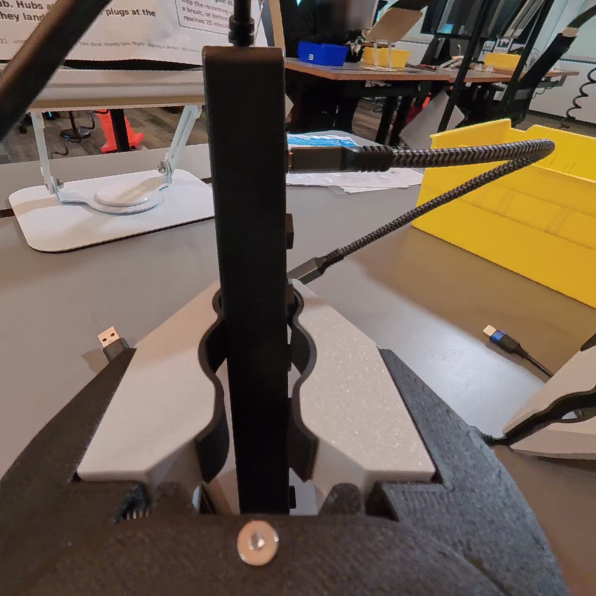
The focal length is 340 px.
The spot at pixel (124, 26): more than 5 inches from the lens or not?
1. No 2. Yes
2
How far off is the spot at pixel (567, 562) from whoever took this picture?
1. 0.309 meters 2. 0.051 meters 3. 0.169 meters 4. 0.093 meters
3
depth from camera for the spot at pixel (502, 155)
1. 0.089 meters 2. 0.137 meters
2
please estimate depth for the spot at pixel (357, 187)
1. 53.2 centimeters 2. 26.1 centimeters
1
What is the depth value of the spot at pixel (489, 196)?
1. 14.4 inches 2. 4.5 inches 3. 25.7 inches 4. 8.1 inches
1
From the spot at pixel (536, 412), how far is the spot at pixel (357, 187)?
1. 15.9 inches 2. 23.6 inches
1
